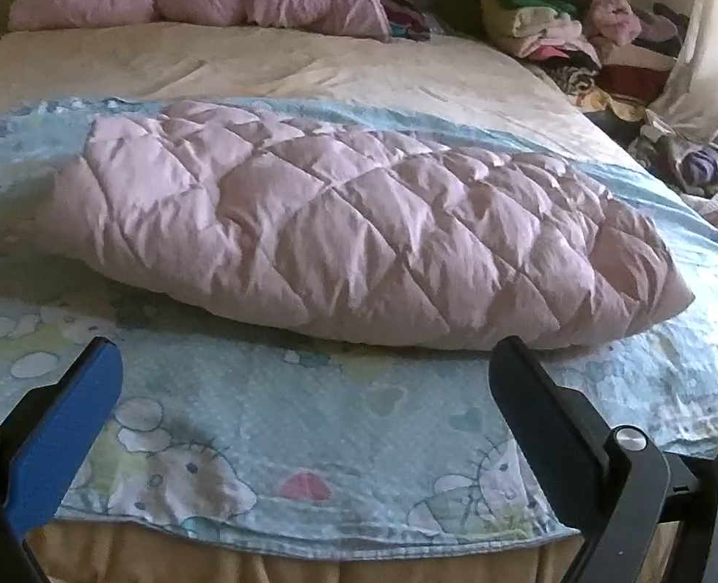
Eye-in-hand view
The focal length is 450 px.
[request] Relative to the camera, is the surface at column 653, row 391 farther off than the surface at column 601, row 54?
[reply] No.
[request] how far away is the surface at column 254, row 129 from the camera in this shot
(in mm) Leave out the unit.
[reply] 383
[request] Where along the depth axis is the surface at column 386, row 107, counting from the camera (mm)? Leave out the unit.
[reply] 818
